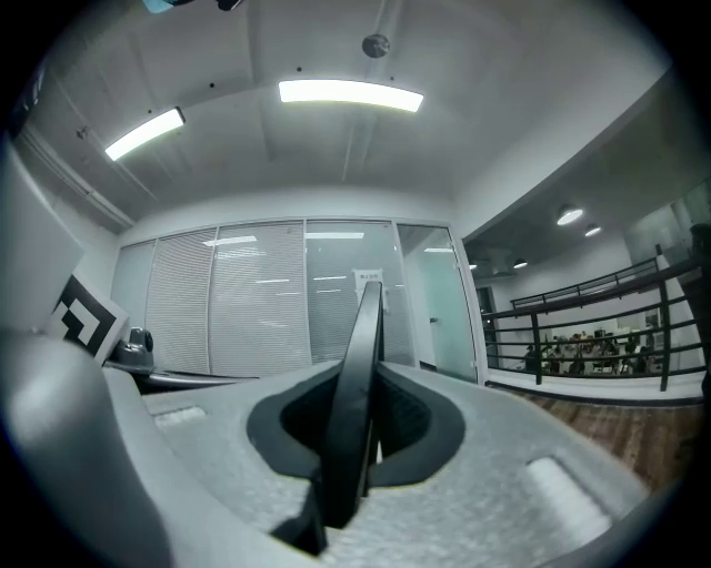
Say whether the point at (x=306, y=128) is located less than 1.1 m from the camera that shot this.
Nope
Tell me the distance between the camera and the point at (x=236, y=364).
Looking through the camera, the point at (x=236, y=364) is about 1.46 m away.
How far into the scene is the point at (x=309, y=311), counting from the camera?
From the lens, the point at (x=309, y=311) is about 1.75 m away.
